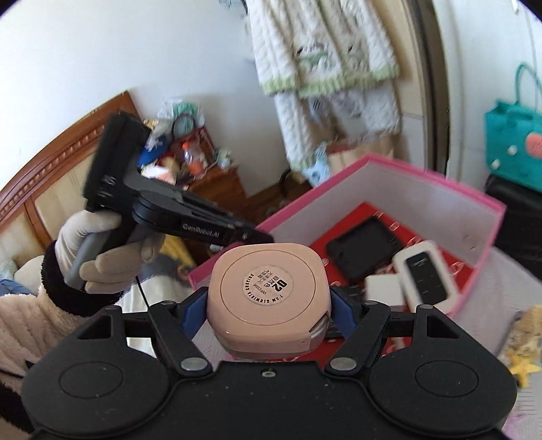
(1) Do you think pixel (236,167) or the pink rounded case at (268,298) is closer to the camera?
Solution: the pink rounded case at (268,298)
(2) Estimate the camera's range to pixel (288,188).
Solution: 168.9 centimetres
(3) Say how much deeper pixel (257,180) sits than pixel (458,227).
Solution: 135.4 centimetres
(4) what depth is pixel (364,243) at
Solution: 30.6 centimetres
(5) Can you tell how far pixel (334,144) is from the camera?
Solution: 116.8 centimetres
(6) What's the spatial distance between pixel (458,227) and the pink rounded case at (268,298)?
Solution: 27.1 centimetres
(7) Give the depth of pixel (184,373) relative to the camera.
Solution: 5.2 centimetres
